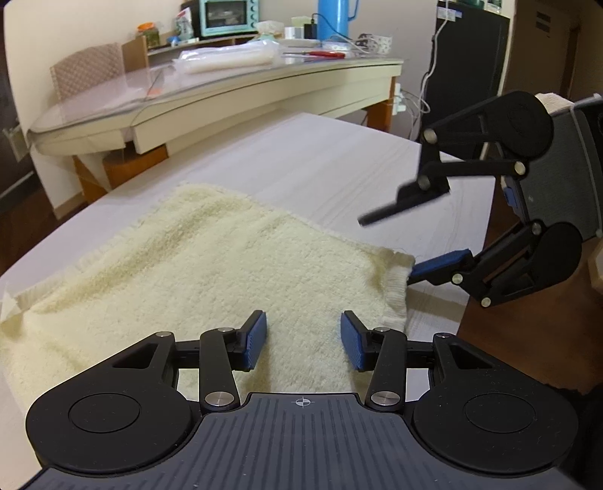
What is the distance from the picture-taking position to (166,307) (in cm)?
17.5

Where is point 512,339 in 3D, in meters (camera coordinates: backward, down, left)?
(-0.807, 0.346, -0.802)

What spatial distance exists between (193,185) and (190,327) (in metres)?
0.180

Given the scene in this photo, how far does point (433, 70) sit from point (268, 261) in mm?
1042

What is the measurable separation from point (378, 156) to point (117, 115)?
0.334 m

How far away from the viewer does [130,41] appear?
1.012 meters

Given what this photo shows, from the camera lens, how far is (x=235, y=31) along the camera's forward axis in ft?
4.436

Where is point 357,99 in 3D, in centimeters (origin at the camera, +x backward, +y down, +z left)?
(-69.4, -41.1, -15.5)

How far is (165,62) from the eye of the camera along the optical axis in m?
1.272

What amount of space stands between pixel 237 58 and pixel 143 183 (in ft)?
0.935

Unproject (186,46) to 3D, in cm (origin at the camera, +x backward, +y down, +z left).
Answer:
(-120.0, -114.5, 65.1)

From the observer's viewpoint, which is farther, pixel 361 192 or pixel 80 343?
pixel 361 192

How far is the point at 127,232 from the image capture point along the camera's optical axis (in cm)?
23.6

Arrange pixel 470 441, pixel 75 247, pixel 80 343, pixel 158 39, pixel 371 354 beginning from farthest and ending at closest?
pixel 158 39 > pixel 75 247 > pixel 80 343 > pixel 371 354 > pixel 470 441

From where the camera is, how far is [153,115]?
28.6cm

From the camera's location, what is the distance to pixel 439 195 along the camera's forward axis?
15.0 centimetres

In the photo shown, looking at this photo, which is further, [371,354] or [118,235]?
[118,235]

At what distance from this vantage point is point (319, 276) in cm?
19.4

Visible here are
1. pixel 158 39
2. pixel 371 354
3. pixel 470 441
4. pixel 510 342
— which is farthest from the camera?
pixel 158 39

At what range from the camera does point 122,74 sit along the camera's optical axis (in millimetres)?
1121

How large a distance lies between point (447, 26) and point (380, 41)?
1.007 ft

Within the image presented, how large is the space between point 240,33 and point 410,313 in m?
1.909

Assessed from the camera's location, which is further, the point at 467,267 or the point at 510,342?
the point at 510,342
